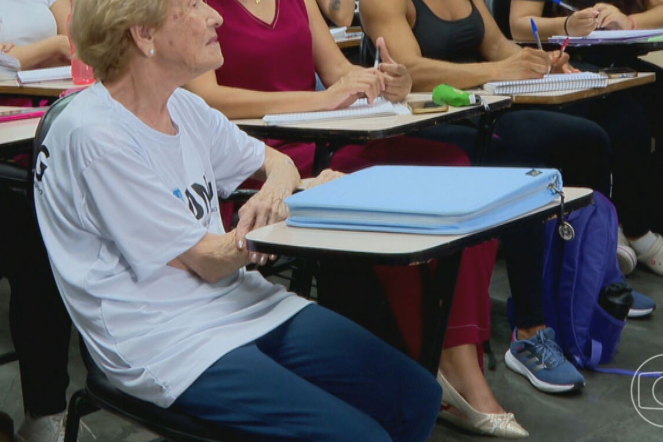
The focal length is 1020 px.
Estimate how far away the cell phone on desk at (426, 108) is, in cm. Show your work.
Edge pixels: (410, 110), (448, 106)
Real size: about 9.1 cm
Size in the image = sqrt((448 - 410)^2 + (110 - 106)^2) = 38 px
Depth = focal length * real size / size in the image = 1020 * 9.1 / 38 = 244.3 cm
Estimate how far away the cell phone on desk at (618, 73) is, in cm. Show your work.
Edge pixels: (603, 72), (637, 72)
Real size: about 10.3 cm
Size in the image = 637 - 603 = 34 px
Depth = focal length * real size / size in the image = 1020 * 10.3 / 34 = 309.0 cm
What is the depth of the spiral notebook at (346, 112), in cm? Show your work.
Edge pixels: (263, 117), (404, 104)
Real size: about 33.8 cm
Size in the image = sqrt((404 - 263)^2 + (117 - 104)^2) = 142 px
Depth = focal length * real size / size in the image = 1020 * 33.8 / 142 = 242.8 cm
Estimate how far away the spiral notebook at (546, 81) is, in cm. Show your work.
Edge pixels: (483, 88), (609, 78)
Real size: about 34.5 cm
Size in the image = sqrt((609 - 483)^2 + (88 - 78)^2) = 126 px
Depth = focal length * real size / size in the image = 1020 * 34.5 / 126 = 279.3 cm
